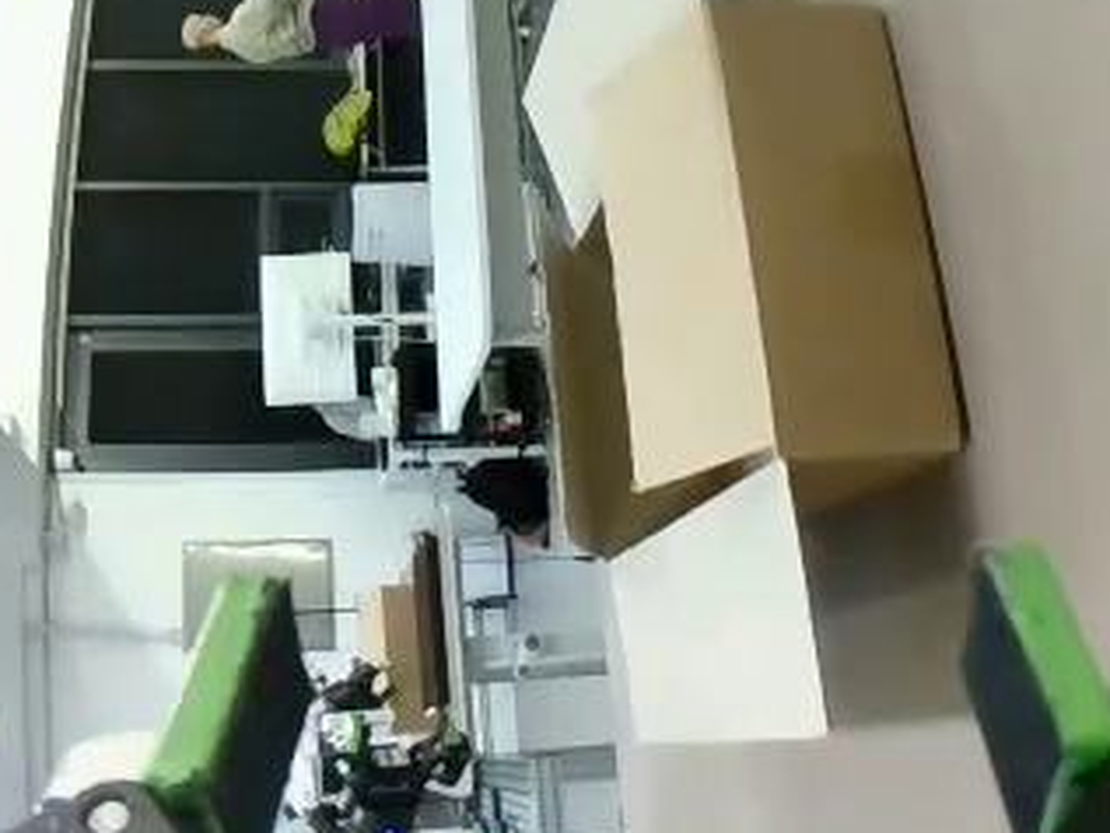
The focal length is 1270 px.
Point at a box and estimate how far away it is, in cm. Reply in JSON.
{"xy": [779, 313], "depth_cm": 59.0}
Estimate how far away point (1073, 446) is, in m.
0.511
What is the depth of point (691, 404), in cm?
62.7
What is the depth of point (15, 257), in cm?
597.0
